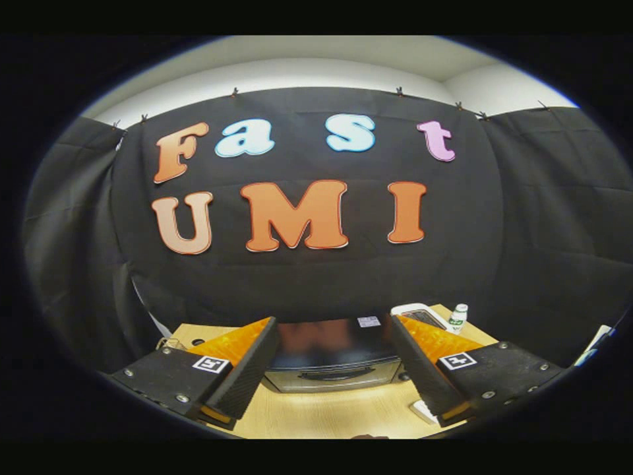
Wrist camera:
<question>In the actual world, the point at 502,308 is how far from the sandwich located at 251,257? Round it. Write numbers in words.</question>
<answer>not in view</answer>
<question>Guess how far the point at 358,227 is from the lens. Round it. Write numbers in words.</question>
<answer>seventy-four centimetres</answer>
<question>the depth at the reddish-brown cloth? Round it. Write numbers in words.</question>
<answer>not in view</answer>
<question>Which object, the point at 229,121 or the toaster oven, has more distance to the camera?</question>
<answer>the point at 229,121</answer>
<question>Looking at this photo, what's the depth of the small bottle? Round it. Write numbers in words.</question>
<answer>fifty-two centimetres</answer>
